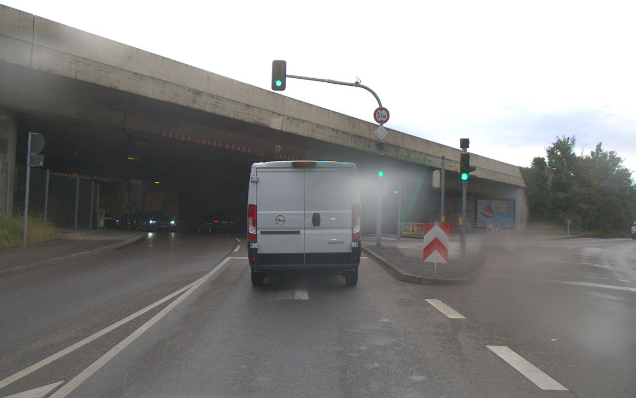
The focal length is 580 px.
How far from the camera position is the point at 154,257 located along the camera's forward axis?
16471 millimetres

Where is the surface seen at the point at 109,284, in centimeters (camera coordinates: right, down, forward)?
(-389, 152, 1080)

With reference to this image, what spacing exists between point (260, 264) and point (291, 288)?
849 mm

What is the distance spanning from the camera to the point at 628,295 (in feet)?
35.4

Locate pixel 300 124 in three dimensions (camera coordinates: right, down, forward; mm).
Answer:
(-912, -3753, 30675)

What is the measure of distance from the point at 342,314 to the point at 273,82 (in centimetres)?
1439

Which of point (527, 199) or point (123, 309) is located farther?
point (527, 199)

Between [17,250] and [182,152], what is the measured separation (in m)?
17.9

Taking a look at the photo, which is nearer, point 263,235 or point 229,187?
point 263,235

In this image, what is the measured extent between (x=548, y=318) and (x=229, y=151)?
25014mm

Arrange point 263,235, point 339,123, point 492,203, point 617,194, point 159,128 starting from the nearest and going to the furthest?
point 263,235 → point 159,128 → point 339,123 → point 492,203 → point 617,194

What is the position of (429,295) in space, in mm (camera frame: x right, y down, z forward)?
(1880, 1550, 9674)

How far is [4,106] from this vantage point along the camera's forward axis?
2188cm

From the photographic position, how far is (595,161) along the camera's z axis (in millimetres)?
74261

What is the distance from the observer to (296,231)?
32.3 ft

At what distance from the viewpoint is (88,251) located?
648 inches

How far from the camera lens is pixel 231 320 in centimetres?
750

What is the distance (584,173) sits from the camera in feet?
211

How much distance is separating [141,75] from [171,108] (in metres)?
2.81

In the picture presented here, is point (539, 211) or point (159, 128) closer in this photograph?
point (159, 128)

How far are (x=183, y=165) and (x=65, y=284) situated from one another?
30.9 metres

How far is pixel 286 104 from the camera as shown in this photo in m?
29.9

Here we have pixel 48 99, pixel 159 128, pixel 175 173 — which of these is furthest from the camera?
pixel 175 173
